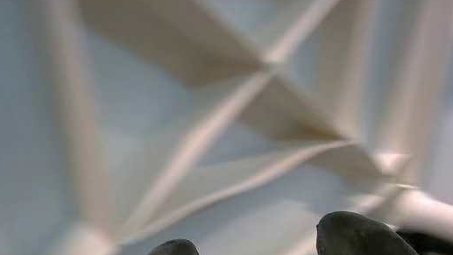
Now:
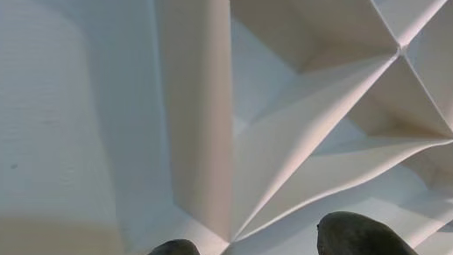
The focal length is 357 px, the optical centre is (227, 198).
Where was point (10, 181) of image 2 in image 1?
out of view
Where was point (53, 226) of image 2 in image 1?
out of view
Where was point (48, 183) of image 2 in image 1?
out of view
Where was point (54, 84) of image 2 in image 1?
out of view
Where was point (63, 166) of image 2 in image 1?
out of view
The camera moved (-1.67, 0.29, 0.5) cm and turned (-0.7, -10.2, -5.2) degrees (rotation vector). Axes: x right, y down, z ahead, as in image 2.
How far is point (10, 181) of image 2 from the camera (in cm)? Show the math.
In image 1: out of view, so can't triangulate
Depth by eye ≈ 8.6 cm
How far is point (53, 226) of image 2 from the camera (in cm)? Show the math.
In image 1: out of view, so can't triangulate
Depth by eye ≈ 9.5 cm
